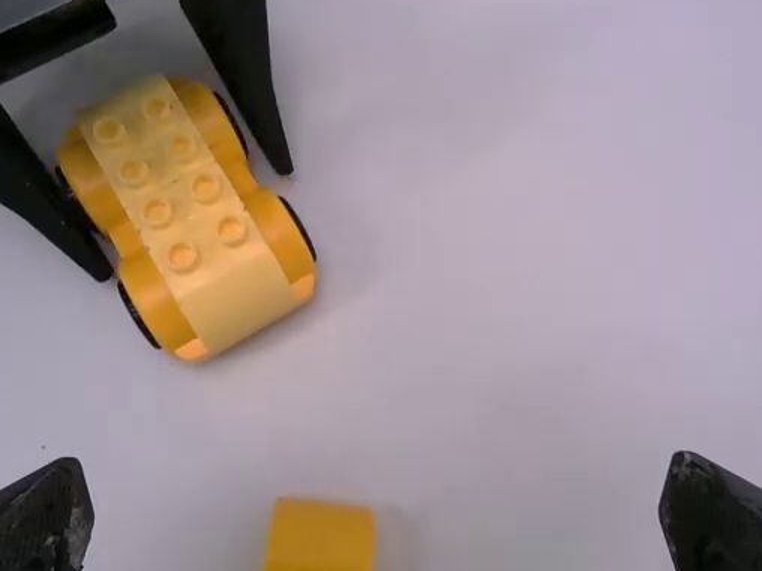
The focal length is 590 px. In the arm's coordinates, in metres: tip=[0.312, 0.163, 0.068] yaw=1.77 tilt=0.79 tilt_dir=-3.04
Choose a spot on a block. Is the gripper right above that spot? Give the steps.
Block: at (317, 555)
Going straight down, the gripper lands at: (348, 483)
Gap right in the picture ≈ -0.010 m
Gap up in the picture ≈ -0.019 m
Picture right, in the arm's axes = (cos(yaw), sin(yaw)) = (cos(1.77), sin(1.77)) = (-0.198, 0.980)
Picture up, in the arm's axes = (-sin(yaw), cos(yaw)) = (-0.980, -0.198)
Move = gap right × picture right + gap up × picture up = -0.010 × (-0.198, 0.980) + (-0.019) × (-0.980, -0.198) = (0.021, -0.006) m
Target = tip + move = (0.312, 0.163) + (0.021, -0.006) = (0.333, 0.157) m
Length of the move = √(0.021² + (-0.006)²) = 0.022 m
Lined up (within 0.02 m)? 0.022 ≥ 0.02, so no
